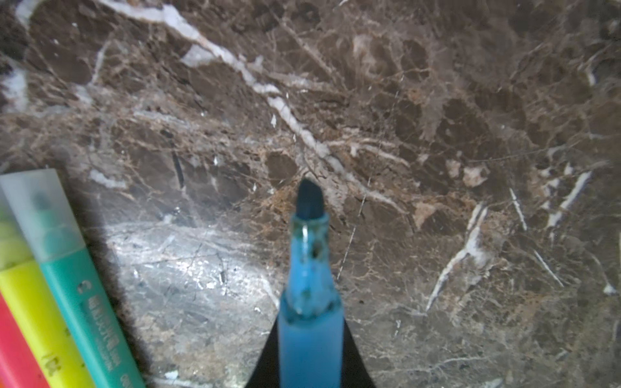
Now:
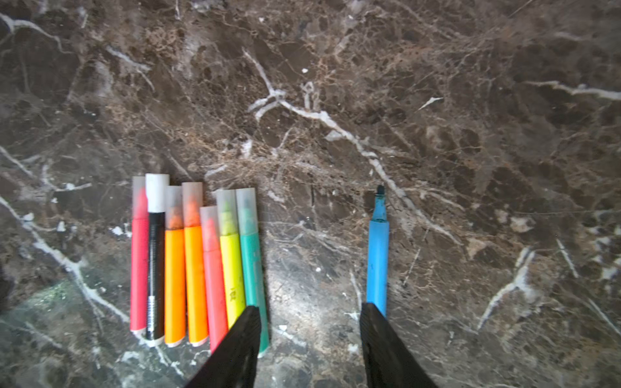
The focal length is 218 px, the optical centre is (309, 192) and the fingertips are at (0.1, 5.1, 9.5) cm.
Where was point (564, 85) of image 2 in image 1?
out of view
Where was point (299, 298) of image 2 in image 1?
[190, 330]
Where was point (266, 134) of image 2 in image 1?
[53, 56]
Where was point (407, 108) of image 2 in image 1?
[320, 3]
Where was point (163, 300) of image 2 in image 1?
out of view
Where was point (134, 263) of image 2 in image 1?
out of view
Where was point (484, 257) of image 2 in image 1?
[433, 224]
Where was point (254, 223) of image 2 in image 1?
[69, 234]
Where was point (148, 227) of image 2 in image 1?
out of view
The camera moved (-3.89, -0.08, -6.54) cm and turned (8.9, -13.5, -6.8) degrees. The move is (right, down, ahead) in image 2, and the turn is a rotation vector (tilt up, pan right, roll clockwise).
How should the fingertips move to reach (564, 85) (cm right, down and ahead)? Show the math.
In image 1: out of view, so can't triangulate
Depth by eye ≈ 15.7 cm
Right of the camera ≈ 18.5 cm
Down from the camera ≈ -7.3 cm
From the fingertips = (right, down, depth) - fingertips = (18.5, -7.3, 15.7) - (0.1, 5.1, 9.5) = (18.4, -12.4, 6.2) cm
Between the fingers? no
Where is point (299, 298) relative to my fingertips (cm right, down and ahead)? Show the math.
In image 1: (190, 330)
Lens distortion: small
With the camera's turn undone = (190, 330) rotated by (-8.9, 13.5, 6.8) degrees = (224, 351)
Shift in x = 224 - 299 = -75 px
Pixels from centre = 224 - 309 = -85 px
Depth = (focal length × move right - pixels from centre × move ahead) / shift = (218 × (-3.89) - (-85) × (-6.54)) / (-75) = (-848.02 - 555.9) / (-75) = -1403.92 / (-75) = 18.7 cm
Right of the camera ≈ -0.8 cm
Down from the camera ≈ 8.5 cm
From the fingertips = (right, down, depth) - fingertips = (-0.8, 8.5, 18.7) - (0.1, 5.1, 9.5) = (-0.9, 3.4, 9.2) cm
Between the fingers? no
